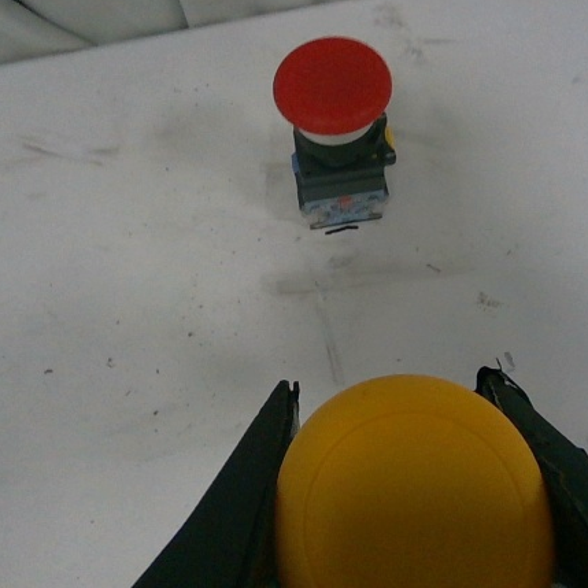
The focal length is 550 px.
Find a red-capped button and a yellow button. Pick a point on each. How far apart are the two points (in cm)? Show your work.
Red-capped button: at (331, 87), depth ≈ 17.8 cm
Yellow button: at (410, 484), depth ≈ 7.0 cm
Gap in the image plane ≈ 8.7 cm
Depth gap = 17.8 - 7.0 = 10.8 cm
Straight-line distance = √(gap in the image plane² + depth gap²) = √(8.7² + 10.8²) = 13.9 cm
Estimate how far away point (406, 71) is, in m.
0.27
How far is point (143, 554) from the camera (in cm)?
19.7
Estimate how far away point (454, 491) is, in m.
0.07
